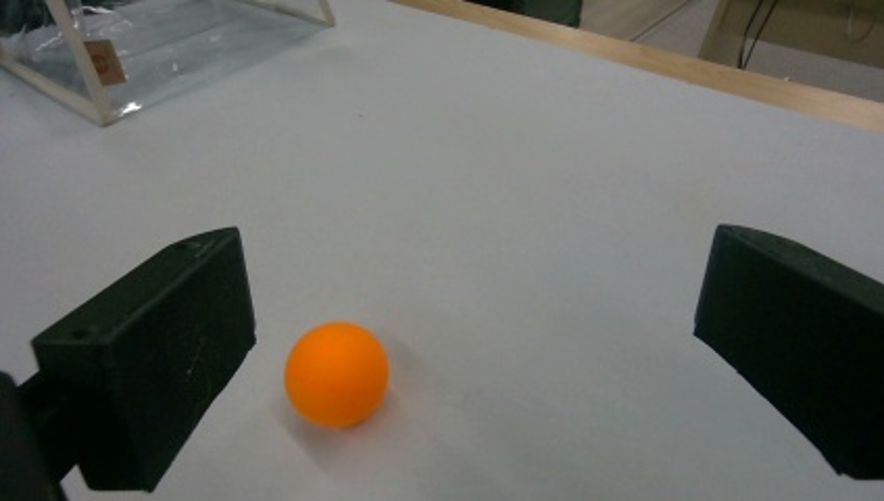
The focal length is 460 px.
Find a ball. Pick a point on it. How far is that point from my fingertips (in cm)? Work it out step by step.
Where the fingertips would meet: at (477, 276), depth ≈ 11.2 cm
Ball: at (336, 374), depth ≈ 16.4 cm
Ahead = object depth - fingertip depth = 16.4 - 11.2 = 5.2 cm
Right of the fingertips ≈ -4.7 cm
Down from the fingertips ≈ 3.9 cm
Straight-line distance = sqrt(ahead^2 + right^2 + down^2) = sqrt(5.2^2 + (-4.7)^2 + 3.9^2) = 8.0 cm
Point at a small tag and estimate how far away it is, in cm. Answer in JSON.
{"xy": [103, 61], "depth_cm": 33.8}
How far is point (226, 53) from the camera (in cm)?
44.0
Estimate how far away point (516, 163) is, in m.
0.300
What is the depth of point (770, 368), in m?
0.074
